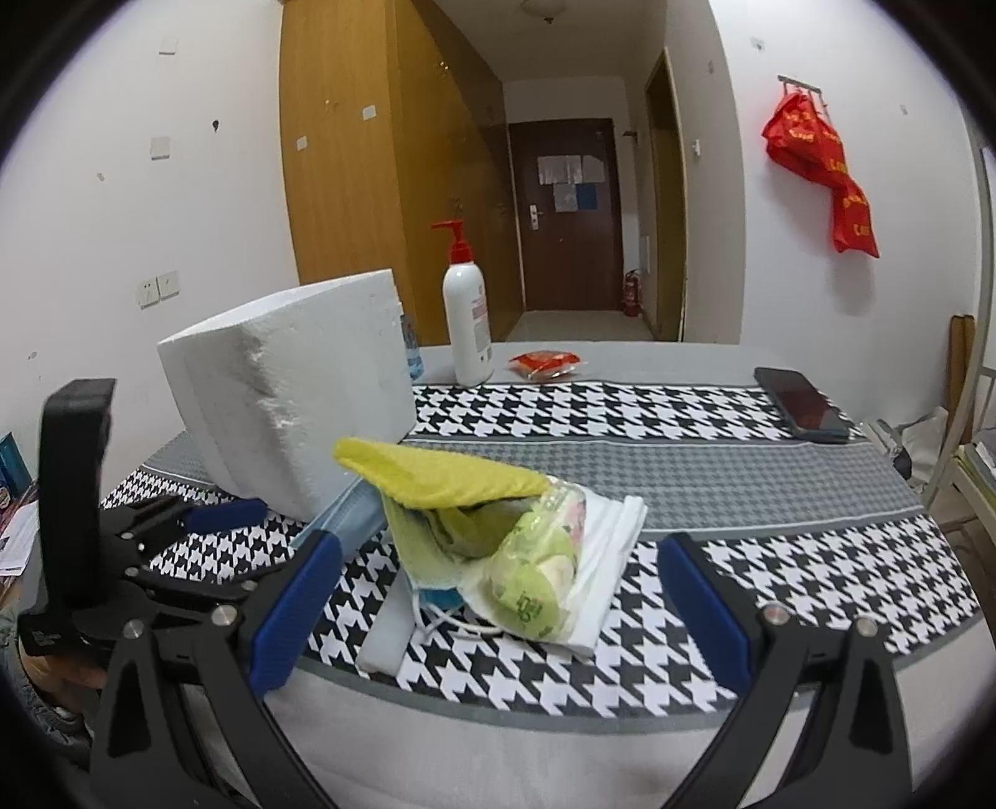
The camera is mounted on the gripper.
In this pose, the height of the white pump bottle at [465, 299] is 15cm.
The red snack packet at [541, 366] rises 3cm from the tabletop.
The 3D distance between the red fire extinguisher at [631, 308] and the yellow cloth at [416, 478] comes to 374cm.
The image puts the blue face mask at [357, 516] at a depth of 23cm.
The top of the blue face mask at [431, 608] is 3cm above the tabletop.
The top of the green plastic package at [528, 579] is 4cm above the tabletop.
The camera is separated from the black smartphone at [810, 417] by 29cm.
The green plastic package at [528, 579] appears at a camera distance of 17cm.
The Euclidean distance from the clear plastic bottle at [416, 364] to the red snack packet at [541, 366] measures 18cm.
